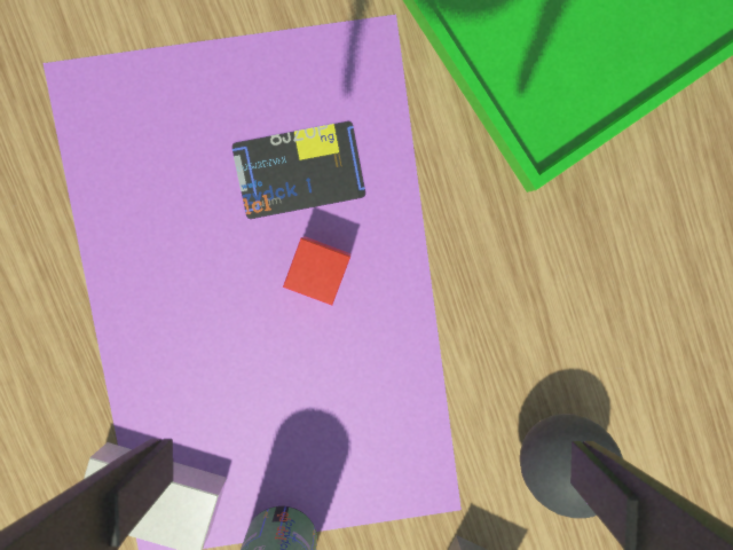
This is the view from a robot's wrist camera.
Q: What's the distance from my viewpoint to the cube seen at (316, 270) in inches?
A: 12.8
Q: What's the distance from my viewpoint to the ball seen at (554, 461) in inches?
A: 12.6
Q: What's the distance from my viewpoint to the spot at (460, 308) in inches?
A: 14.4
